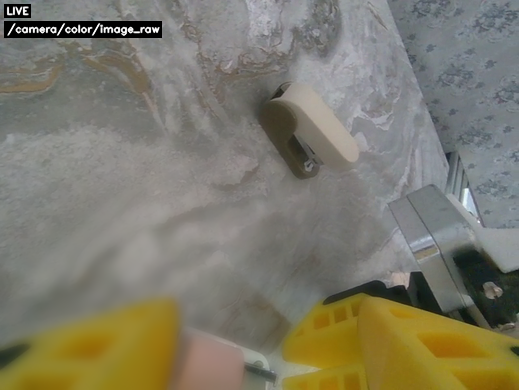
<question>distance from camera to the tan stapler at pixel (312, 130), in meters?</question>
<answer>About 0.194m from the camera.</answer>
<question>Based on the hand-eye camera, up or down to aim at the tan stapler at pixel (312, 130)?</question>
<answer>Up from the camera's view.</answer>
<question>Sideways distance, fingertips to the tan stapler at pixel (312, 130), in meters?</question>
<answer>Close to 0.027m to the right.</answer>
